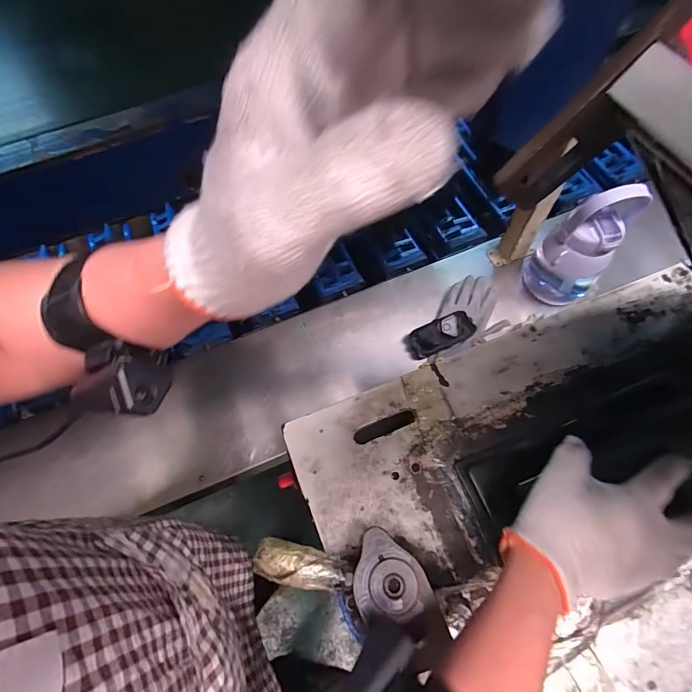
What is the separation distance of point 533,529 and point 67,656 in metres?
0.308

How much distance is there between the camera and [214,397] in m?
0.671

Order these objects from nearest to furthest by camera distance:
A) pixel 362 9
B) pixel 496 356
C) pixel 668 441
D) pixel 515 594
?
pixel 362 9, pixel 515 594, pixel 668 441, pixel 496 356

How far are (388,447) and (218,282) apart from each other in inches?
14.18

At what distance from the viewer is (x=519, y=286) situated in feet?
2.445

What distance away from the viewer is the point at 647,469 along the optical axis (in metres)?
0.346

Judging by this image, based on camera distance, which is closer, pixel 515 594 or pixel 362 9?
pixel 362 9

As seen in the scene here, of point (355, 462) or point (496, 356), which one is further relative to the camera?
point (496, 356)

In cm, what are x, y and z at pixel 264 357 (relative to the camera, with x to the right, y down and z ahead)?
(-14.3, 2.0, 70.1)

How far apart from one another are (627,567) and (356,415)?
28.7 cm

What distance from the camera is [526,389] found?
498 millimetres

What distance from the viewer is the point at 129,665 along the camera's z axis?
24.3 cm

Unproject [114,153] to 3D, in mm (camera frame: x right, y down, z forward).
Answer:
(-199, -166, 345)

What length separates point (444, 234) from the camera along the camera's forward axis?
2.701 feet

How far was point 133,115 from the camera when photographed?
349 mm

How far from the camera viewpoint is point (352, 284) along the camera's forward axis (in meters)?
0.784

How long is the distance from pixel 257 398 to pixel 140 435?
194mm

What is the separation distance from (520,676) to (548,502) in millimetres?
125

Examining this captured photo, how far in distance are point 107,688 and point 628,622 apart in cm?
45.0

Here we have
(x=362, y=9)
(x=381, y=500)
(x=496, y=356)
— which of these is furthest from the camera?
(x=496, y=356)

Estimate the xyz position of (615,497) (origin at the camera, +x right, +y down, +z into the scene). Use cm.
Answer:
(21.6, 12.1, 32.0)

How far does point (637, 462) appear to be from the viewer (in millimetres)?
357

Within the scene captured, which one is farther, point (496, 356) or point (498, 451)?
point (496, 356)
